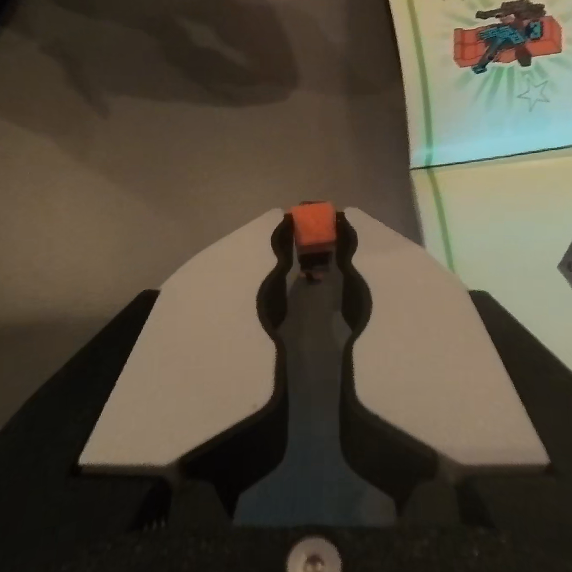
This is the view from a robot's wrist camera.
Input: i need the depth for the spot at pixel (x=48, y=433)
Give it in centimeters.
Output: It's 7 centimeters away.
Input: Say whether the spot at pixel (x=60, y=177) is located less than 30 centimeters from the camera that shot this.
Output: Yep.
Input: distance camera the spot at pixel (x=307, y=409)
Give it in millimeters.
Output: About 164 millimeters from the camera.
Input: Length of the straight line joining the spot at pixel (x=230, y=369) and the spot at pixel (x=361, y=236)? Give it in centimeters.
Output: Estimated: 5 centimeters.
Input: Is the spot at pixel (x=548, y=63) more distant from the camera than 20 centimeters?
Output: Nope.
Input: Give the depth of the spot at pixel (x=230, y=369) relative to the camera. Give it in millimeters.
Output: Roughly 80 millimeters from the viewpoint.
